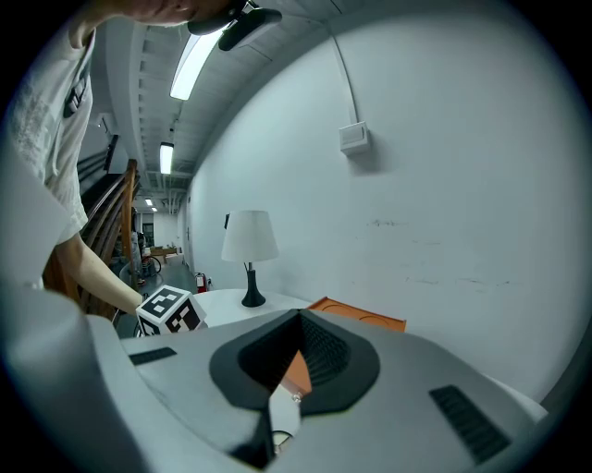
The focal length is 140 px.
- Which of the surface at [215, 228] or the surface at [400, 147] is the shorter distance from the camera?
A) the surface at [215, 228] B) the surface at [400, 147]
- B
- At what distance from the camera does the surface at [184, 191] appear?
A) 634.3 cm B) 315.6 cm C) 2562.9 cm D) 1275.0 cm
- B
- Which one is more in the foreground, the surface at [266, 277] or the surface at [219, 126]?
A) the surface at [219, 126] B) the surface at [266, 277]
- B
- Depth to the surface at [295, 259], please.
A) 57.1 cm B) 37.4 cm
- A
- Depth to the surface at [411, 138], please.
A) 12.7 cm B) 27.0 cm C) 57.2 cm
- B
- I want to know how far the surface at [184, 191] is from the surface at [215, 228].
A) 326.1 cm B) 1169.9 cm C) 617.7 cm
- A
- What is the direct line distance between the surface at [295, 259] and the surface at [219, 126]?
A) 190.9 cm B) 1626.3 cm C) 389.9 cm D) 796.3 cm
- A
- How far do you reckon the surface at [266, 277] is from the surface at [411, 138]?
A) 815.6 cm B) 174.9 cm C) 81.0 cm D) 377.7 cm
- C
